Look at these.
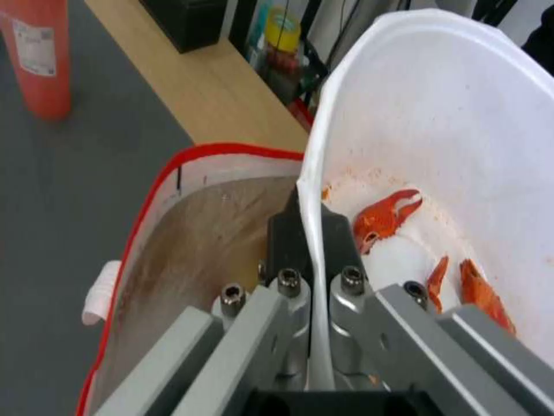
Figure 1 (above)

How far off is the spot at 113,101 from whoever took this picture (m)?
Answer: 0.505
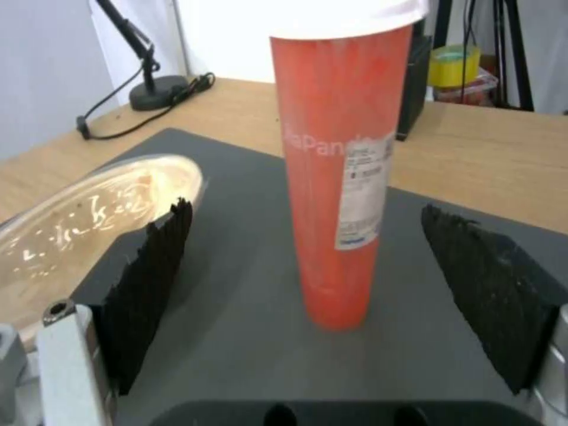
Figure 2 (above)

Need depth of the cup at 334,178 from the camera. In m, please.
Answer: 0.165
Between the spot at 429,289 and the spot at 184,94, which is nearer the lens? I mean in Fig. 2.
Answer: spot at 429,289
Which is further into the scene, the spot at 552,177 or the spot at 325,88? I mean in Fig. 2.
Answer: spot at 552,177
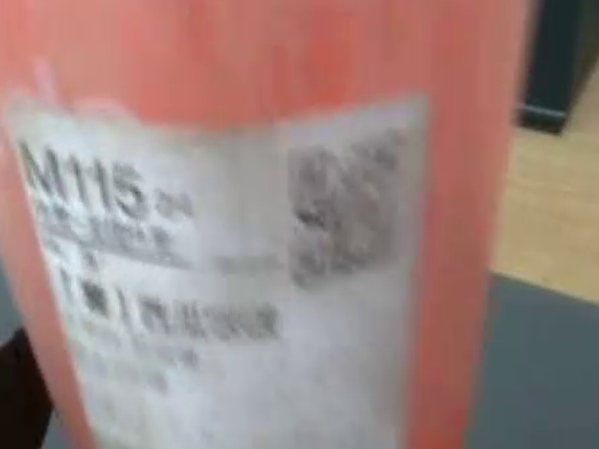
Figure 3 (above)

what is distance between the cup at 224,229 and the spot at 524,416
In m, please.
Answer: 0.173
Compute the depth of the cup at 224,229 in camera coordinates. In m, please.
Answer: 0.061
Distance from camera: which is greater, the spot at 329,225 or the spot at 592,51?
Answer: spot at 592,51
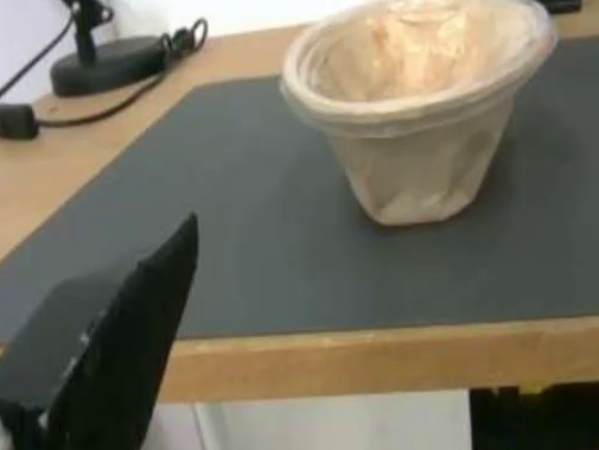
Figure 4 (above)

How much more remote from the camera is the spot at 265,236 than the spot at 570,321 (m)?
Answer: 0.114
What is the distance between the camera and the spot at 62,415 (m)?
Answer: 0.083
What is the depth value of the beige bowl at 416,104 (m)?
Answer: 0.249
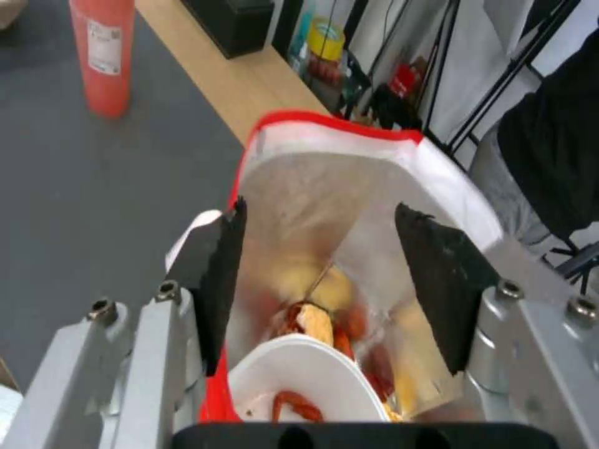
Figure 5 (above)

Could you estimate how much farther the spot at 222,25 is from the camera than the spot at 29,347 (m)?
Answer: 0.346
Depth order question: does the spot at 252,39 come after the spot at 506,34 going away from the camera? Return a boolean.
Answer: false
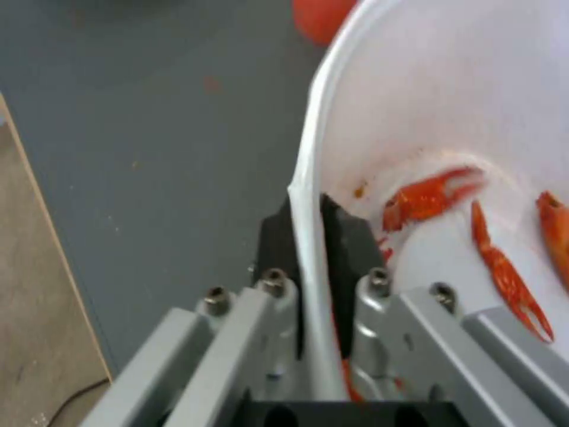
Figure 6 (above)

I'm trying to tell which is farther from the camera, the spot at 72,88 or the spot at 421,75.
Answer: spot at 72,88
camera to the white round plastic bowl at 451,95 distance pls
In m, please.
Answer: 0.169
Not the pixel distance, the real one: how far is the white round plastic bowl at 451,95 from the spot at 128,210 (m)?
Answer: 0.208
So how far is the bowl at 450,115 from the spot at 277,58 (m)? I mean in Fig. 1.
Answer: 0.834
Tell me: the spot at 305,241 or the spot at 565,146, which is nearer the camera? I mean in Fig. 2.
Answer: spot at 305,241
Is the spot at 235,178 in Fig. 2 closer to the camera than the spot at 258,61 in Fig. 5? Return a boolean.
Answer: true
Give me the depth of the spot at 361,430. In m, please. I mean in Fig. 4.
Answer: 1.162
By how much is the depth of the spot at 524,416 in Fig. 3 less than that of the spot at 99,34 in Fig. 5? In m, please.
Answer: 0.187
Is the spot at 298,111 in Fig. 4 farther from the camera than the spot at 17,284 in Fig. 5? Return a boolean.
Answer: false
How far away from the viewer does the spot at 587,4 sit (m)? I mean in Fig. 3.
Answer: 0.336
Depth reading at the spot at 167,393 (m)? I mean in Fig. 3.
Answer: 0.069
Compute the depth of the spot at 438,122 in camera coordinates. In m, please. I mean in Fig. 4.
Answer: 0.254
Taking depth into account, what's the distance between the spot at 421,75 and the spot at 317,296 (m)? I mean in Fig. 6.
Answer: 0.122
